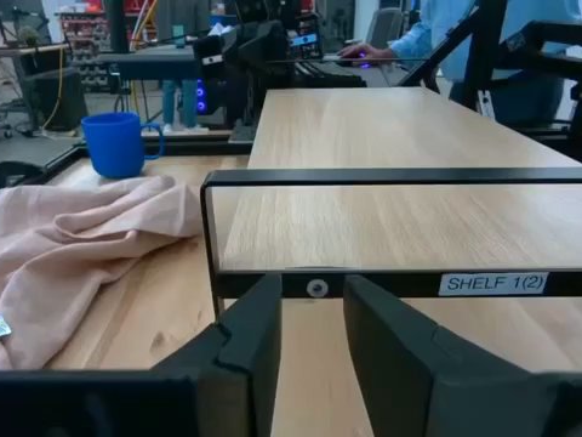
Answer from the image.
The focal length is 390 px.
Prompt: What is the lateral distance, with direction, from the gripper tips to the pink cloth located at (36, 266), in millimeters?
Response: Left: 198 mm.

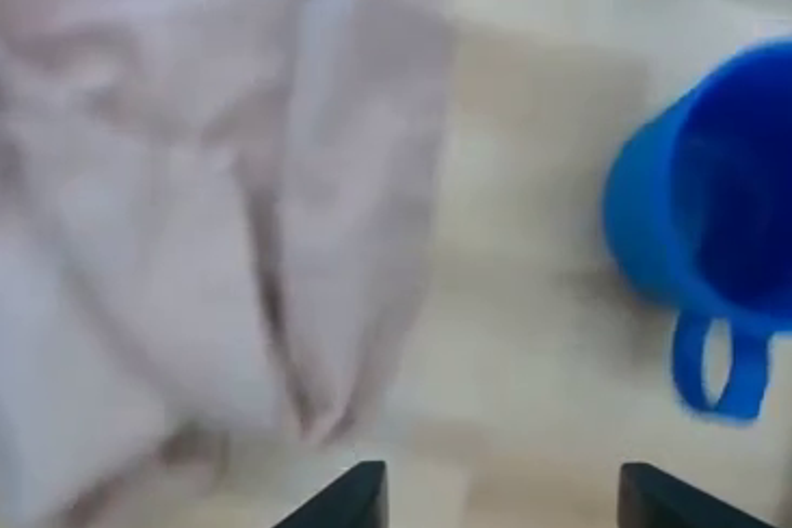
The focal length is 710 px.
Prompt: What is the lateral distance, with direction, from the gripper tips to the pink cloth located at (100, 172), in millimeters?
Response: Left: 142 mm.

